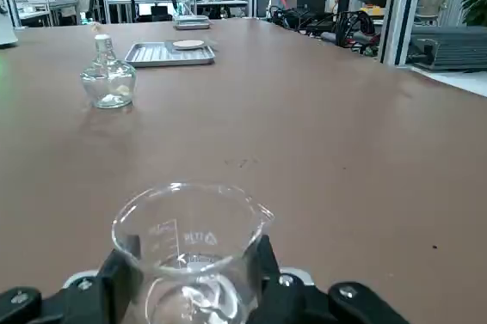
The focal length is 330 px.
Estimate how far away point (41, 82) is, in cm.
61.8
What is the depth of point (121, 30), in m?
1.358
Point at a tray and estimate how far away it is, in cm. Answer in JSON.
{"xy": [146, 54], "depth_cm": 80.0}
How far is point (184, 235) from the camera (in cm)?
16.7
